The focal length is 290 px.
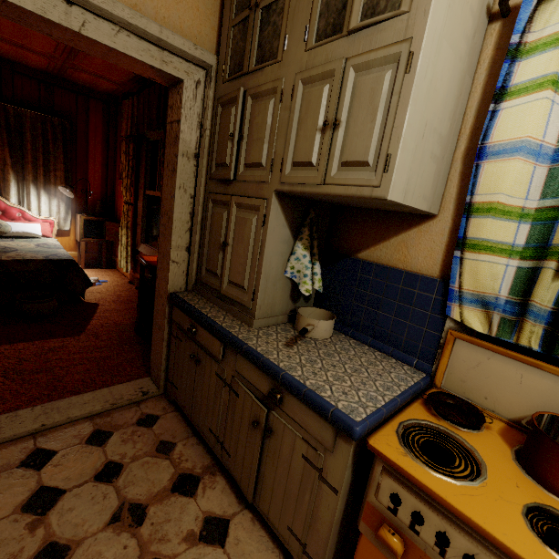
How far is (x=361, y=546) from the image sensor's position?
101 centimetres

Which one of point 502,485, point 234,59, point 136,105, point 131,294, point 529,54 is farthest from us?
point 131,294

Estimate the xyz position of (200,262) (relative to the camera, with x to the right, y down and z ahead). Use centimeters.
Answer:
(-55, -12, 202)

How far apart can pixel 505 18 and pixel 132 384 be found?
291 centimetres

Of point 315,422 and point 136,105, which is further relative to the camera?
point 136,105

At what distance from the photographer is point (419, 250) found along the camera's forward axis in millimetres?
1432

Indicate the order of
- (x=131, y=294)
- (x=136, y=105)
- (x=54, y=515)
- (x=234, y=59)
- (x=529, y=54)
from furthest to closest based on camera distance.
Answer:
1. (x=131, y=294)
2. (x=136, y=105)
3. (x=234, y=59)
4. (x=54, y=515)
5. (x=529, y=54)

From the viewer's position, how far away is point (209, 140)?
6.15 ft

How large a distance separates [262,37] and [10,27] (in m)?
3.57

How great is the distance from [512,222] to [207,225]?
1591 millimetres

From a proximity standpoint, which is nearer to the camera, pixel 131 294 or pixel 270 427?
pixel 270 427

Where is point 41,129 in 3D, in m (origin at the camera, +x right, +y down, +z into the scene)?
(-3.57, -2.26, 4.36)

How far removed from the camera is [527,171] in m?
1.09

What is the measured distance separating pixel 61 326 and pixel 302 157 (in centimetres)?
301

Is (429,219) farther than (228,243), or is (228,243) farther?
(228,243)

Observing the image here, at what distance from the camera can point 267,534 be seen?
1362 millimetres

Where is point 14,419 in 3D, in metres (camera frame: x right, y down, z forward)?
(-1.56, 0.82, 1.73)

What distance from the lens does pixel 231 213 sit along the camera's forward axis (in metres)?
1.69

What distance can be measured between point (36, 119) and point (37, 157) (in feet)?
1.73

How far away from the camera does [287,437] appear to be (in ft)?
3.97

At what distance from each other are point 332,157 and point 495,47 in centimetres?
81

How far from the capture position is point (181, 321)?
185cm

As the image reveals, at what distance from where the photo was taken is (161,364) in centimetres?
213
